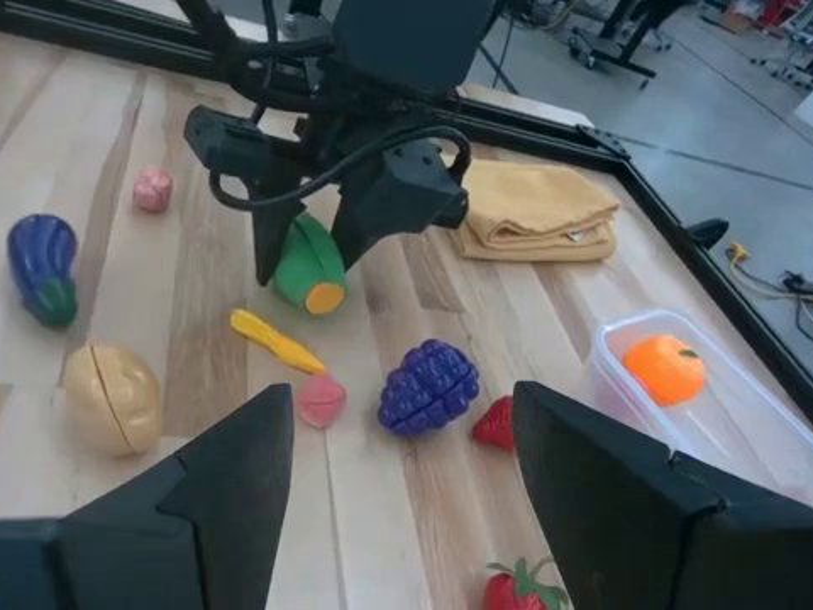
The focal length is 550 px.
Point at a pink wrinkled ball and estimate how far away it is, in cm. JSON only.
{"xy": [153, 187], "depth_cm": 38.6}
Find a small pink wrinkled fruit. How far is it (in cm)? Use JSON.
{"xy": [322, 395], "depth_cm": 31.0}
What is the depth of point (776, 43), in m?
5.22
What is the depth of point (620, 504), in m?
0.07
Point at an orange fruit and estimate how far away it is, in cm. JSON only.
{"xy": [664, 365], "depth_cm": 39.2}
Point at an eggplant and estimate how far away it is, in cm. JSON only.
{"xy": [39, 236], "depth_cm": 31.1}
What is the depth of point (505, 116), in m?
0.69
